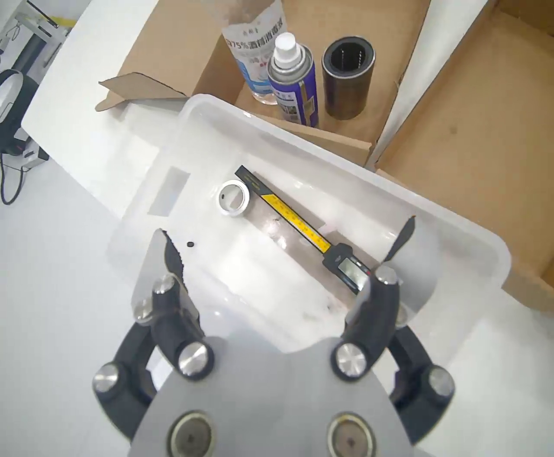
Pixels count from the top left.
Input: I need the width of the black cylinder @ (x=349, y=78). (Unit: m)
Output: I'd put it at 0.047 m.
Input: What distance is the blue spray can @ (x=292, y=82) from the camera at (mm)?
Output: I'd estimate 181 mm.
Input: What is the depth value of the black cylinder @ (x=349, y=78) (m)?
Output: The camera is 0.191 m from the black cylinder @ (x=349, y=78).
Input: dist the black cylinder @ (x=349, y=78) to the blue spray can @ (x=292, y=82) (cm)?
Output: About 5.7 cm apart.
